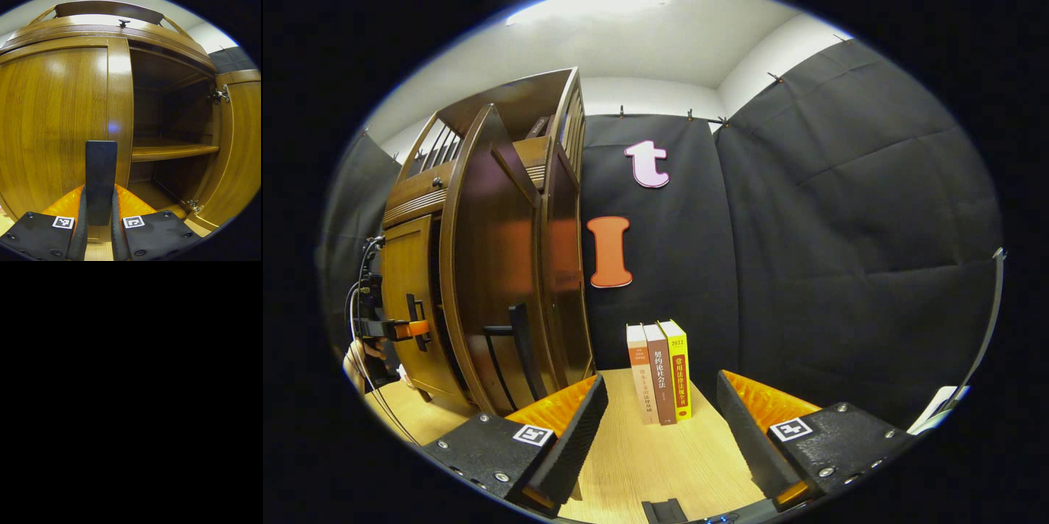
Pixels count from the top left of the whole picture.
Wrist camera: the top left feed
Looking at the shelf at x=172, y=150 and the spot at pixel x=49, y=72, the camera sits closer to the spot at pixel x=49, y=72.
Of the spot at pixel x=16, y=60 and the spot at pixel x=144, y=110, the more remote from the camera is the spot at pixel x=144, y=110.
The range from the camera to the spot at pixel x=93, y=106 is 13.4 centimeters.
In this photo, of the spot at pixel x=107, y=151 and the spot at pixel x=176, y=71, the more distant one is the spot at pixel x=176, y=71.
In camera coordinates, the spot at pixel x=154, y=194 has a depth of 45.7 centimeters.
